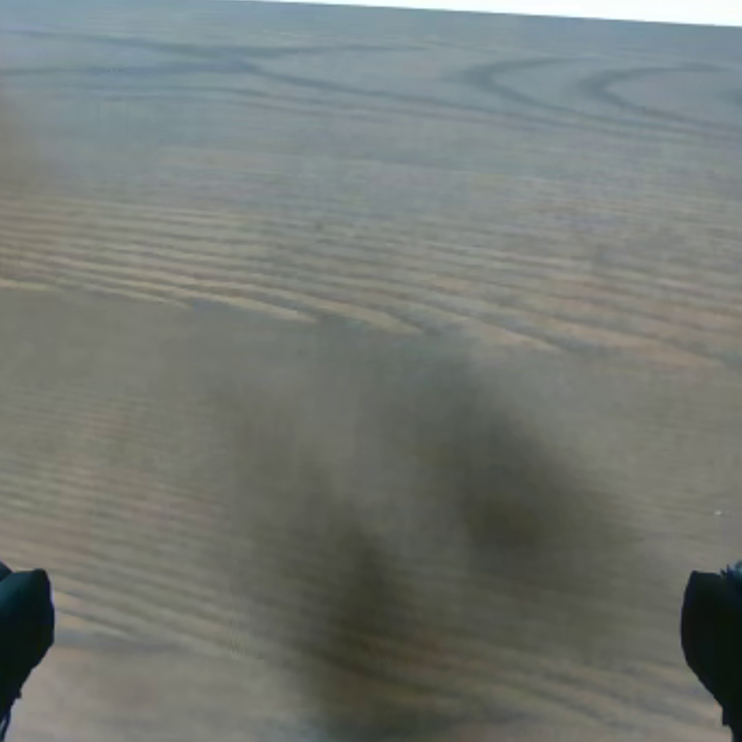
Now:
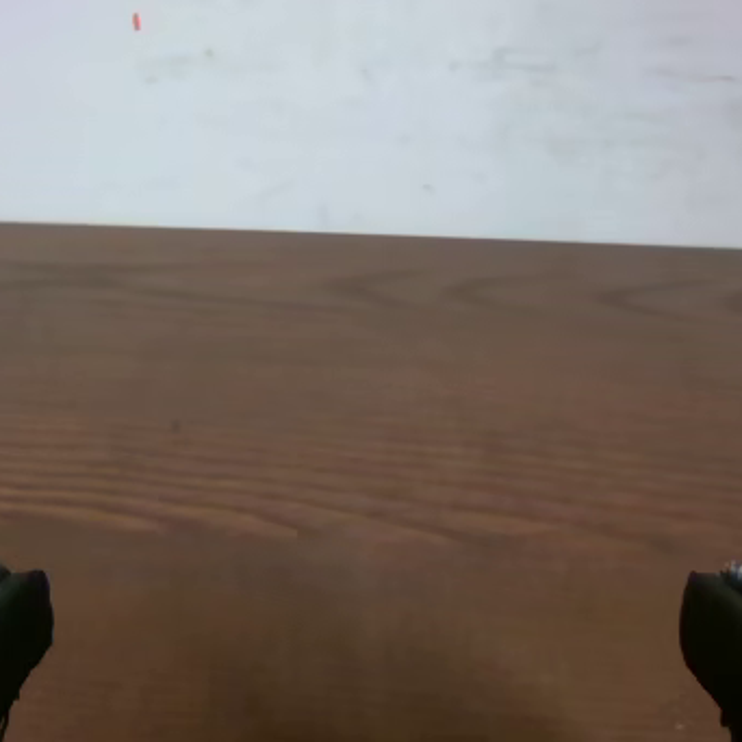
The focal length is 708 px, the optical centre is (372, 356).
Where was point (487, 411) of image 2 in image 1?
[601, 224]
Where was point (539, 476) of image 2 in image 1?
[640, 293]
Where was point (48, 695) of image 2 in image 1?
[239, 443]
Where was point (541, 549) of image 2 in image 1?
[630, 361]
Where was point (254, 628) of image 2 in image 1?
[388, 407]
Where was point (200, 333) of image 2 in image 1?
[336, 128]
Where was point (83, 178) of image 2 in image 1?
out of view
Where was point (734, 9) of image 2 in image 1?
out of view
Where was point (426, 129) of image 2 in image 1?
out of view
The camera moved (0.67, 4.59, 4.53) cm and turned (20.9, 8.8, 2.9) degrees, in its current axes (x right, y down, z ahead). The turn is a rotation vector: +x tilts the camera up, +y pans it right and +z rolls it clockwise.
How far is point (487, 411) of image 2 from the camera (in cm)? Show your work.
Match in image 1: (601, 224)
Lens distortion: small
Corrected for the turn = (601, 224) rotated by (-20.9, -8.8, -2.9) degrees = (484, 477)
Parallax in y = 477 - 411 = 66 px
Pixels from centre = 477 - 356 = 121 px
Depth = (focal length * move down - pixels from centre * move ahead) / parallax = (708 * 4.59 - 121 * 4.53) / 66 = (3249.72 - 548.13) / 66 = 2701.59 / 66 = 40.9 cm
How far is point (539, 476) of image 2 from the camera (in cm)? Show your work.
Match in image 1: (640, 293)
Lens distortion: small
Corrected for the turn = (640, 293) rotated by (-20.9, -8.8, -2.9) degrees = (530, 543)
Parallax in y = 543 - 476 = 67 px
Pixels from centre = 543 - 356 = 187 px
Depth = (focal length * move down - pixels from centre * move ahead) / parallax = (708 * 4.59 - 187 * 4.53) / 67 = (3249.72 - 847.11) / 67 = 2402.61 / 67 = 35.9 cm
